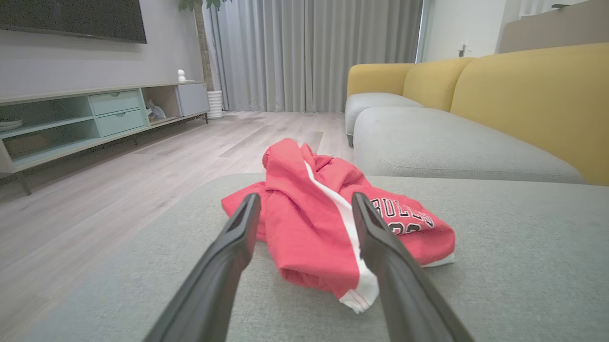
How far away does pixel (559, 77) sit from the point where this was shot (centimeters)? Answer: 71.7 cm
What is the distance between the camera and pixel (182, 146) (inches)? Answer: 78.1 in
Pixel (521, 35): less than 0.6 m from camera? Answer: no
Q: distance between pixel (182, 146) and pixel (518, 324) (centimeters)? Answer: 222.0 cm
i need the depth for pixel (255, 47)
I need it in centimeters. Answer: 337.7 cm
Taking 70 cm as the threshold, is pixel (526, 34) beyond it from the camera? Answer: yes
